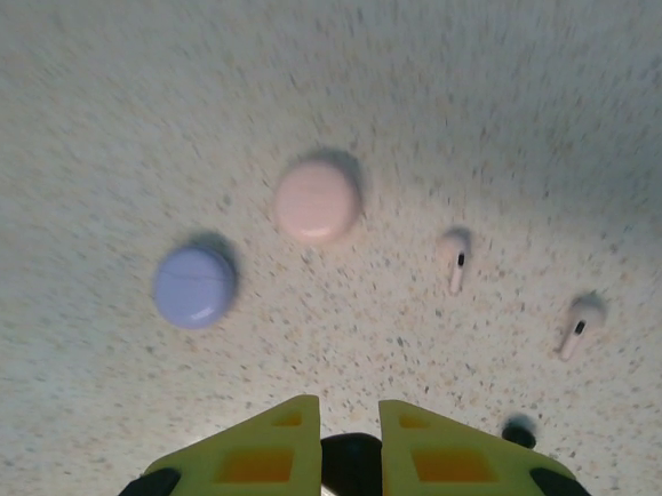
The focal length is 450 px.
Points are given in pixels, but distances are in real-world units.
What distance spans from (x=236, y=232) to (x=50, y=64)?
0.633ft

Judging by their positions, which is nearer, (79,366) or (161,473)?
(161,473)

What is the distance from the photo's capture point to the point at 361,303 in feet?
0.839

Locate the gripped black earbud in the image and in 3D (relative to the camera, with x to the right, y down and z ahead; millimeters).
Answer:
(350,470), at (4, 45, 88)

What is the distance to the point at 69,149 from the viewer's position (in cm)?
31.3

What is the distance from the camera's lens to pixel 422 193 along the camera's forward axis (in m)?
0.256

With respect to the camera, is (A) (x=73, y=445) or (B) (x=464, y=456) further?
(A) (x=73, y=445)

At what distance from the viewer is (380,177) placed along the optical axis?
0.263 meters

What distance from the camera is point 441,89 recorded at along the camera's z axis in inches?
10.30

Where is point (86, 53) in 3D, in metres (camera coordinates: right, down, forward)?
(-0.172, -0.137, 0.320)

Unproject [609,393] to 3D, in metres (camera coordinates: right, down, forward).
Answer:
(0.144, 0.075, 0.222)

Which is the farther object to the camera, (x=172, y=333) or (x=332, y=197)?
(x=172, y=333)

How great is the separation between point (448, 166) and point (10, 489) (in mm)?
341

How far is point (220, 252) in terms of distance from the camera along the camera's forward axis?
0.914 ft

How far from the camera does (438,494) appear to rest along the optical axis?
5.7cm

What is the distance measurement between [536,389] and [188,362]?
0.200 metres

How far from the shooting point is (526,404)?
0.755ft

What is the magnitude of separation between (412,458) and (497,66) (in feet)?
0.816
